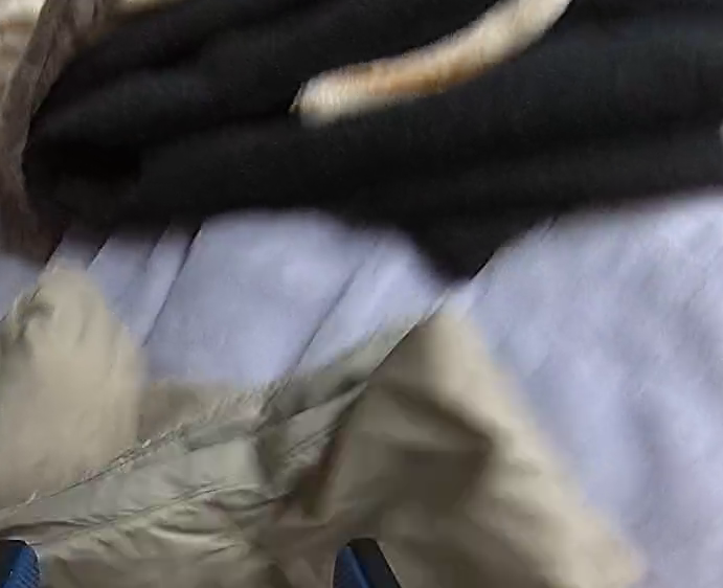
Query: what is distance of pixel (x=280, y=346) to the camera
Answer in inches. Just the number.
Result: 9.7
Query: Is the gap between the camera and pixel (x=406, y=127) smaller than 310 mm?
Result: Yep.
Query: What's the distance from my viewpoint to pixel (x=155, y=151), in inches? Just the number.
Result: 11.0
